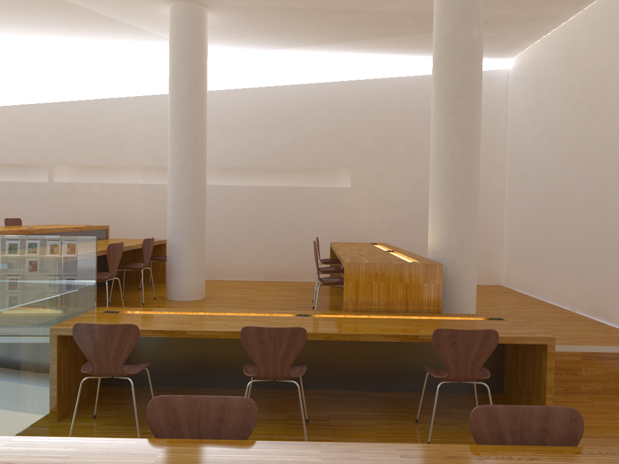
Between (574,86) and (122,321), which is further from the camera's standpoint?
(574,86)

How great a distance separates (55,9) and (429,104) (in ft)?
16.4

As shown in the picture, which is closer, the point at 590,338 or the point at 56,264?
the point at 56,264

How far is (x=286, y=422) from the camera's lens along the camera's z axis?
3.46 meters

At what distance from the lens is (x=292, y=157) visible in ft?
25.4

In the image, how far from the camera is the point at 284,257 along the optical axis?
7.80m

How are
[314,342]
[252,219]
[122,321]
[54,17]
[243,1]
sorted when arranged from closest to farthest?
[122,321] < [314,342] < [243,1] < [54,17] < [252,219]

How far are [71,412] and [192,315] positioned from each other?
999mm

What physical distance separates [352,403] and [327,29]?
452 cm

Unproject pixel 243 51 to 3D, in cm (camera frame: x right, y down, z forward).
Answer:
(-91, -251, 743)

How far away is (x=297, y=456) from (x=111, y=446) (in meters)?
0.58

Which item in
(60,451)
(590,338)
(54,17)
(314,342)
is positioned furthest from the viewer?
(54,17)

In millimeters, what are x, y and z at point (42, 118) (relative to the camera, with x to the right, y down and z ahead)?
(-3869, -1648, 7753)

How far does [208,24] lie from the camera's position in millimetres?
6476

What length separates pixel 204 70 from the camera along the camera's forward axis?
5.96 meters

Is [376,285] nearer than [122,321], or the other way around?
[122,321]

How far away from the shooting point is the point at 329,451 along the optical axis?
1.68 meters

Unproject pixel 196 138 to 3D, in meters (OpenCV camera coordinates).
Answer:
(-1.24, -1.03, 5.91)

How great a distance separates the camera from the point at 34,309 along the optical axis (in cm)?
334

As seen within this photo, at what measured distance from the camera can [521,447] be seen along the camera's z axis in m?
1.73

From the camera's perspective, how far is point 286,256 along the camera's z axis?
780 cm

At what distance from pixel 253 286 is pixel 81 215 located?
2808mm

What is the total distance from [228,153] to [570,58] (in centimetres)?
452
